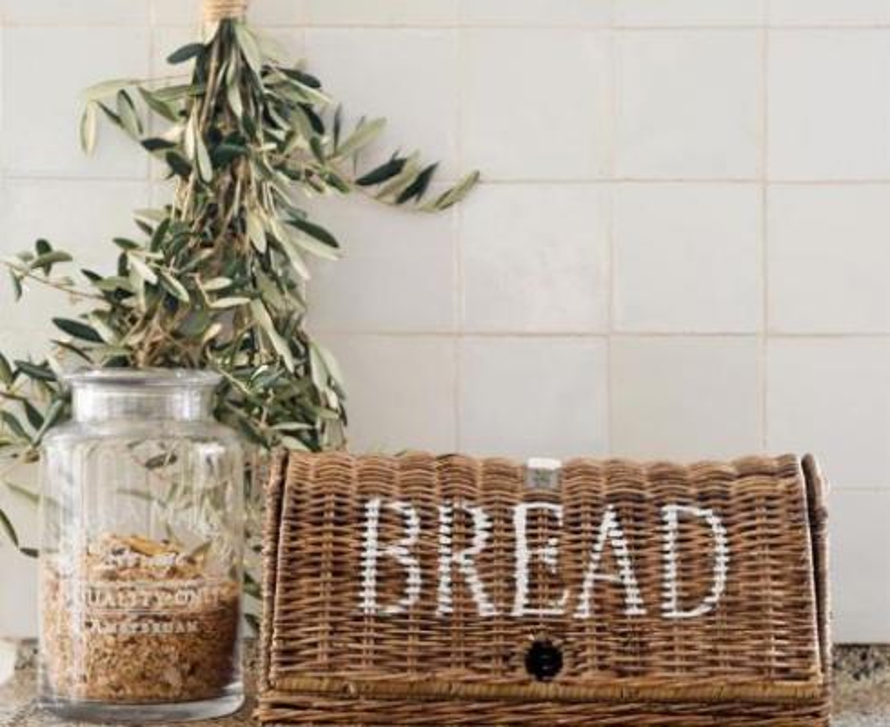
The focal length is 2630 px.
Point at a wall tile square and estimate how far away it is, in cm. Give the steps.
Position in the image: (685, 397)
Edge pixels: (613, 395), (760, 400)
Size in the image = √((760 - 613)² + (400 - 395)²) = 147 px
True size ≈ 12.7 cm
Distance from the camera = focal length · true size / size in the image = 2630 · 12.7 / 147 = 227.2 cm
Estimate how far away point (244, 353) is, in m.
2.209
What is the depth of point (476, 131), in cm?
226.5
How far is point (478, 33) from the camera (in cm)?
226.3
